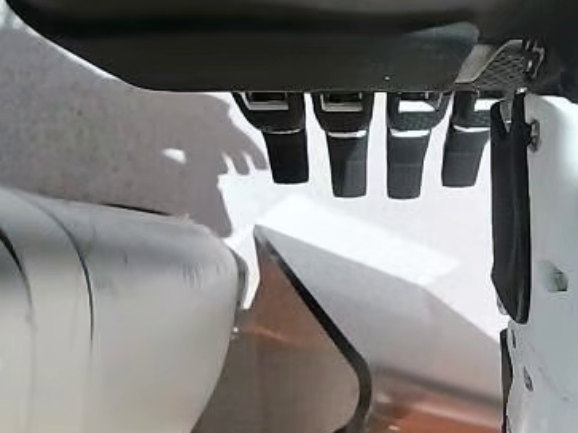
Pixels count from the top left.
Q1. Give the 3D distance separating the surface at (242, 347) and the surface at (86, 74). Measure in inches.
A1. Approx. 12.8 inches

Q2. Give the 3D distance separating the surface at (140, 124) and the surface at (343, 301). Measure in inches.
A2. Approx. 11.4 inches

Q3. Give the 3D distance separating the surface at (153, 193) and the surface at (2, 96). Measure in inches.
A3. Approx. 6.1 inches

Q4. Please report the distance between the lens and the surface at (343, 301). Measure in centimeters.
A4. Approx. 43.5 centimeters

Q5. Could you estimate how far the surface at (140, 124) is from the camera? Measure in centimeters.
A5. Approx. 57.0 centimeters

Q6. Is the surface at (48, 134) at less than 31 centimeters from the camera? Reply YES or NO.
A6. NO

